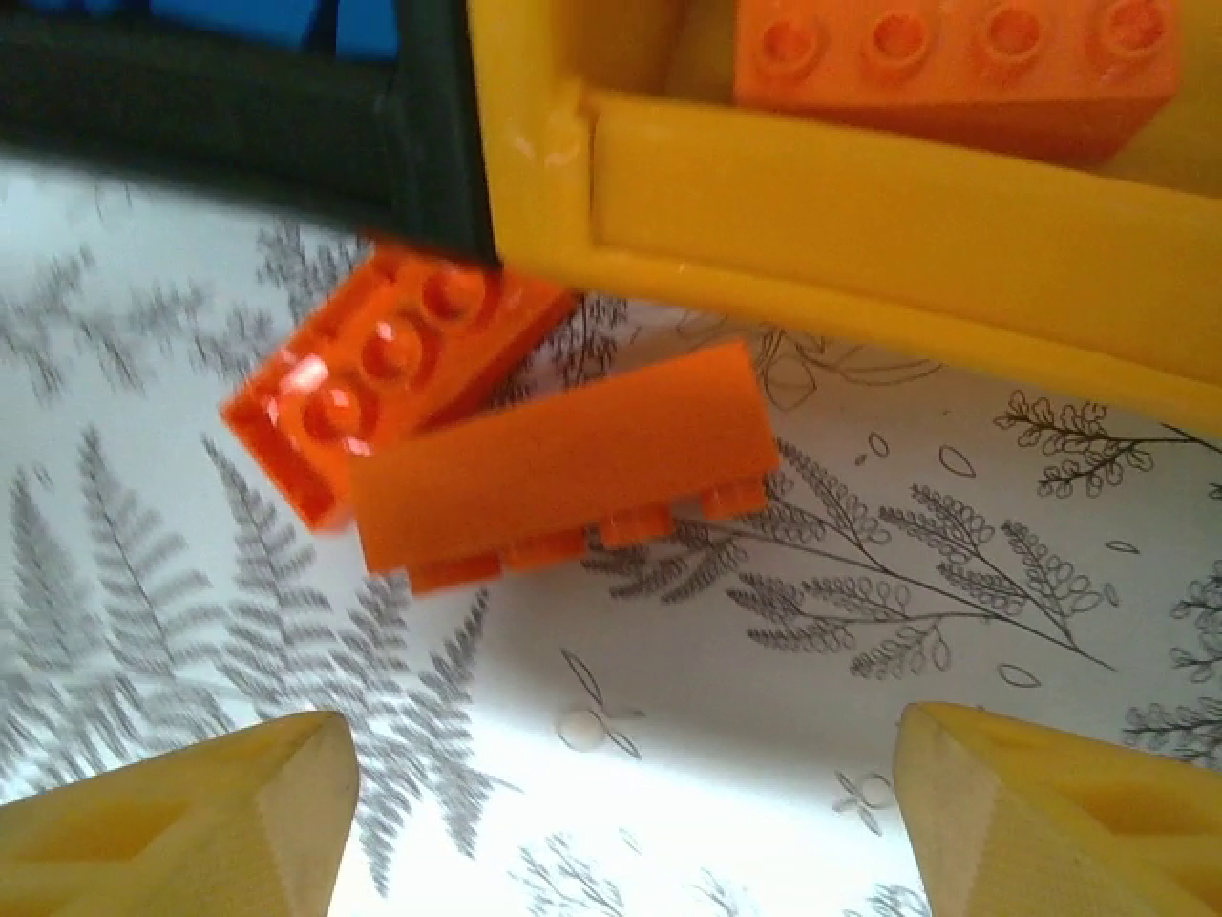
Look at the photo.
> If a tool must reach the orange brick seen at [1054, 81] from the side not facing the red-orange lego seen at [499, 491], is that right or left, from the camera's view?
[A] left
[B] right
B
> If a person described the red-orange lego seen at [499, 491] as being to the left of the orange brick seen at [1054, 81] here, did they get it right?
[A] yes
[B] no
A
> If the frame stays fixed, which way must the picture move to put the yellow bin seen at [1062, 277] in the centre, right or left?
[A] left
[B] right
A
